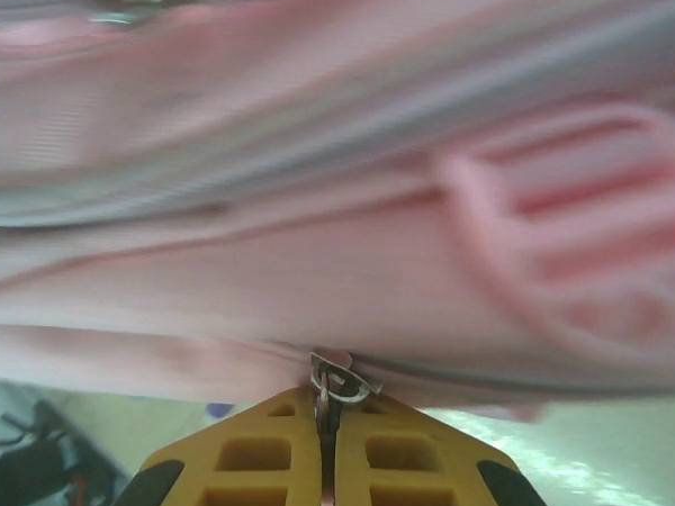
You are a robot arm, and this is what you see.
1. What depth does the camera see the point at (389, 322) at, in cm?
8.8 centimeters
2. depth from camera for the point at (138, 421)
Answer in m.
0.425 meters
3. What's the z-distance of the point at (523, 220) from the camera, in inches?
3.3 inches
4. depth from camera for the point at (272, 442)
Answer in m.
0.071 meters
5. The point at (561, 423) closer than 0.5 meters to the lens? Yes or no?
Yes
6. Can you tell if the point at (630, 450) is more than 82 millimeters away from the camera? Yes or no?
Yes
